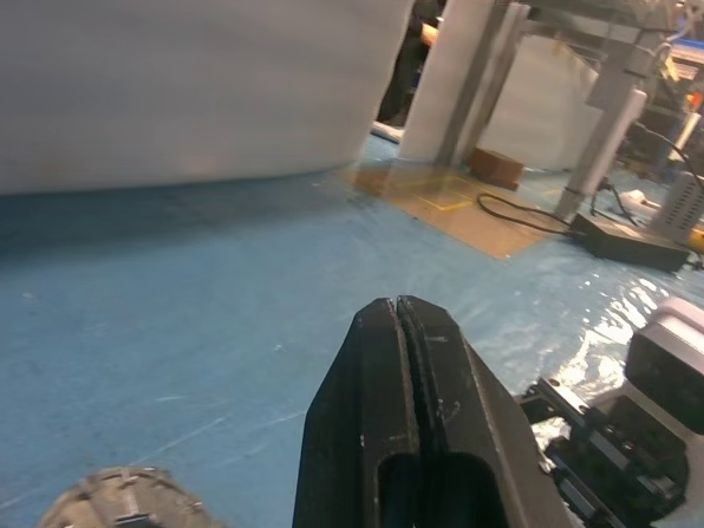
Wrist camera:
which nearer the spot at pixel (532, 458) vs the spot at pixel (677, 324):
spot at pixel (532, 458)
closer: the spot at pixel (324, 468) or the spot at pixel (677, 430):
spot at pixel (324, 468)
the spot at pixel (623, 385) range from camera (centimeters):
24.8
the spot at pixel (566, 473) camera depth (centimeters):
24.6
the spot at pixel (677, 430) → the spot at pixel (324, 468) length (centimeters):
23.1
